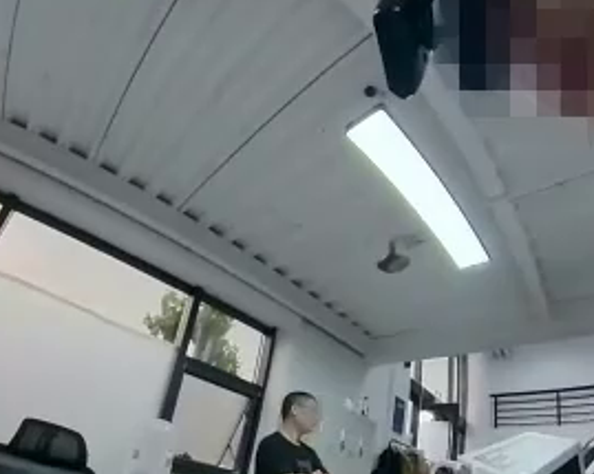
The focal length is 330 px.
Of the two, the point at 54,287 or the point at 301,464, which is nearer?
the point at 301,464

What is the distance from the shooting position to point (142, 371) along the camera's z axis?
2.236m

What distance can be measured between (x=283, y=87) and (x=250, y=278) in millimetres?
1639

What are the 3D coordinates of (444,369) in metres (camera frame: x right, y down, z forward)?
(3.176, 2.508, 6.559)

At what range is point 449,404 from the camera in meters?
5.053

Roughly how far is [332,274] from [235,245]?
915 millimetres

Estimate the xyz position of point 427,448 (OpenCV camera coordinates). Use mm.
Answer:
(2270, 3130, 4607)

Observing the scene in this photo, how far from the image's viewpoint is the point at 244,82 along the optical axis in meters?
1.810

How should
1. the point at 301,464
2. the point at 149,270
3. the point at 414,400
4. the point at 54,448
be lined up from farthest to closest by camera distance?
1. the point at 414,400
2. the point at 149,270
3. the point at 301,464
4. the point at 54,448

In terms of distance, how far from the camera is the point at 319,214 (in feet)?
8.381

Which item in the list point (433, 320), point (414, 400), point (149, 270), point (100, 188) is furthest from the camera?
point (414, 400)

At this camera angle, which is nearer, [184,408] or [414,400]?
[184,408]

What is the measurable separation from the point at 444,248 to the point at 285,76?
4.194ft

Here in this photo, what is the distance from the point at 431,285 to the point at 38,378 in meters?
3.291

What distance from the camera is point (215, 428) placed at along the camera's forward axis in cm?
249.0

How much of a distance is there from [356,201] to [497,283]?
1.497m

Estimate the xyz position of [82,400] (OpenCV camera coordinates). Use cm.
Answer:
(-148.8, 109.0, 179.7)

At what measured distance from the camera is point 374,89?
69.82 inches

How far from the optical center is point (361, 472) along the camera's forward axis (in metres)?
2.483

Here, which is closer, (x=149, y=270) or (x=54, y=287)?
(x=54, y=287)

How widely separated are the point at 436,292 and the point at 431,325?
66.6cm

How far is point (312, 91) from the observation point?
183.4 cm

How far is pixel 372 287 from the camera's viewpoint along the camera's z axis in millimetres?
3204
